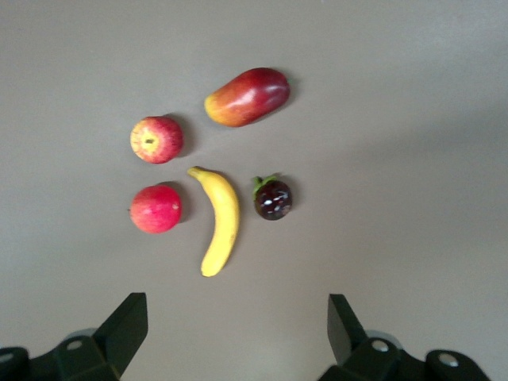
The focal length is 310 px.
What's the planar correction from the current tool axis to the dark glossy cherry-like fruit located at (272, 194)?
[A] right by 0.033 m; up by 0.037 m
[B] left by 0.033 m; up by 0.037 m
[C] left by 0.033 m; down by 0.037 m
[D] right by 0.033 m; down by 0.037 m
A
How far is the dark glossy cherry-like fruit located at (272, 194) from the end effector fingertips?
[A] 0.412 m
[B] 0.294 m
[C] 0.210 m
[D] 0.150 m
B
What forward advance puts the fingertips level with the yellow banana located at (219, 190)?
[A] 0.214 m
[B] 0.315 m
B
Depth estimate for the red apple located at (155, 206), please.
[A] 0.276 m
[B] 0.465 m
B
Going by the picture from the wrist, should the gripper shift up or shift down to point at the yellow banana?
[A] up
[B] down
A
